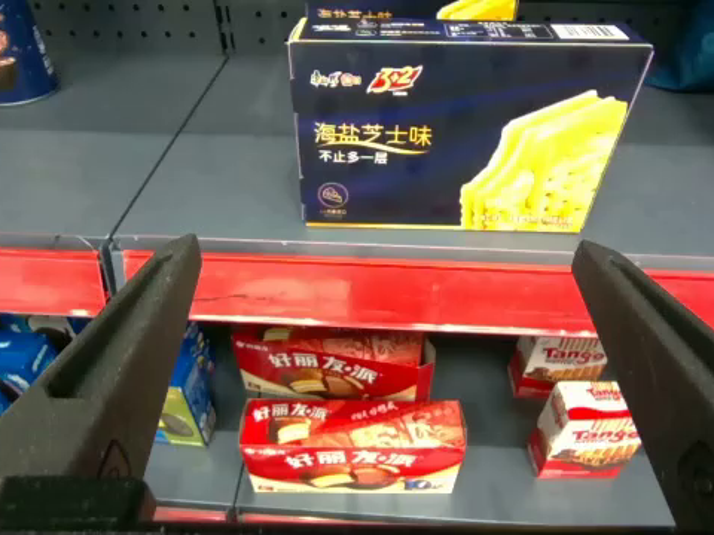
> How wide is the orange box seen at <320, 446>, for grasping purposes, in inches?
3.8 in
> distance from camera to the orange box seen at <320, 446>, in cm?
45.5 cm
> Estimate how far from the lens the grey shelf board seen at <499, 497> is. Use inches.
19.7 in
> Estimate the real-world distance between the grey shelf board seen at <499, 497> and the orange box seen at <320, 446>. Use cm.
20.0 cm
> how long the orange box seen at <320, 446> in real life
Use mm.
211 mm
